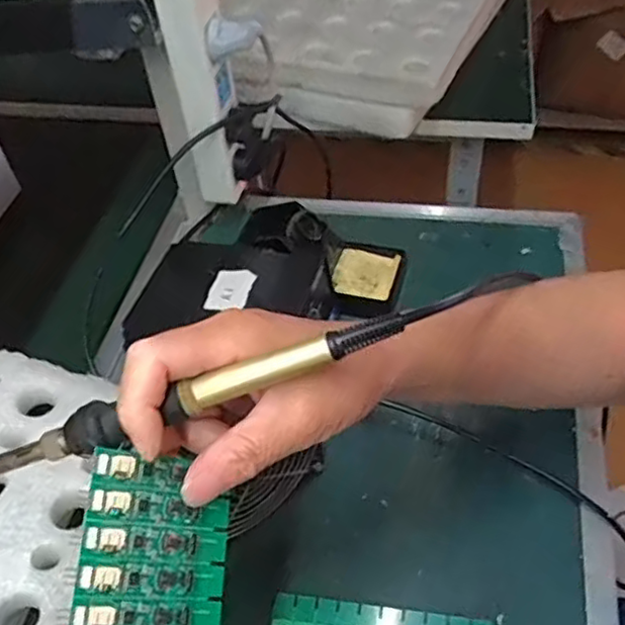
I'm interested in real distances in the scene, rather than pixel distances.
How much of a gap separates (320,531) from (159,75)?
1.309ft

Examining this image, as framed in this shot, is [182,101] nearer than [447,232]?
Yes

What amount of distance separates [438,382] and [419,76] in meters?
0.512

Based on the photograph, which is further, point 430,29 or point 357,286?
point 430,29

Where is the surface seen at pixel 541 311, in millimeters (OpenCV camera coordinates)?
(125, 0, 361)

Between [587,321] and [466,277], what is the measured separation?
26.7 cm

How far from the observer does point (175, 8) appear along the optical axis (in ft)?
1.710

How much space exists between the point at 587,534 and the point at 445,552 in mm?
98

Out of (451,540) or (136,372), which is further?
(451,540)

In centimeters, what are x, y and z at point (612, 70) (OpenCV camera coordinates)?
(83.4, -67.3, 185.9)

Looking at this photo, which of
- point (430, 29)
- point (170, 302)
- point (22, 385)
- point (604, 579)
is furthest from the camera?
point (430, 29)

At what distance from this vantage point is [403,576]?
45.2cm

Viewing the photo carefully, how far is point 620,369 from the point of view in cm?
37.8

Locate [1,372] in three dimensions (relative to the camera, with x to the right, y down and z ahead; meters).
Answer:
(-0.229, 0.044, 0.491)

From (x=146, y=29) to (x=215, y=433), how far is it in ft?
1.240

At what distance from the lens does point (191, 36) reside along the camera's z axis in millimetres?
540

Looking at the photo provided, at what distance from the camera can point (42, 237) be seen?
749mm

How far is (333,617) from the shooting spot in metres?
0.424

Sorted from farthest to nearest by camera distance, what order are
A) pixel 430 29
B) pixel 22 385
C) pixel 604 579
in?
pixel 430 29 > pixel 22 385 > pixel 604 579

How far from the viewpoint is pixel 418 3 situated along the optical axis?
2.741ft

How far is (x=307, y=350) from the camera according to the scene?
0.267 meters

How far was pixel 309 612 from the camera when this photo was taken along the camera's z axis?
428 mm

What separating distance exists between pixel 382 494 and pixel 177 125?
0.373m
